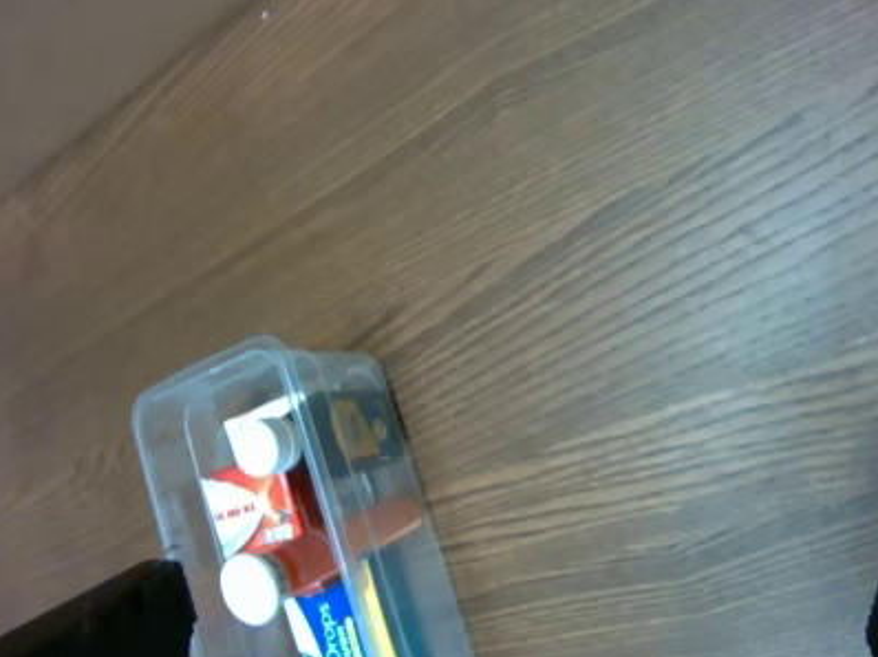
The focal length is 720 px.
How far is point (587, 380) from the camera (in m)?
0.419
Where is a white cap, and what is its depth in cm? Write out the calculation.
Position in the image: (250, 583)
Opposite edges: (235, 556), (268, 621)
Size in the image = sqrt((268 - 235)^2 + (621 - 556)^2) = 73 px
Real size ≈ 4.3 cm
Distance = focal length * real size / size in the image = 720 * 4.3 / 73 = 42.4 cm
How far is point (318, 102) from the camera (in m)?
0.498
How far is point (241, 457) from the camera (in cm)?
42.9
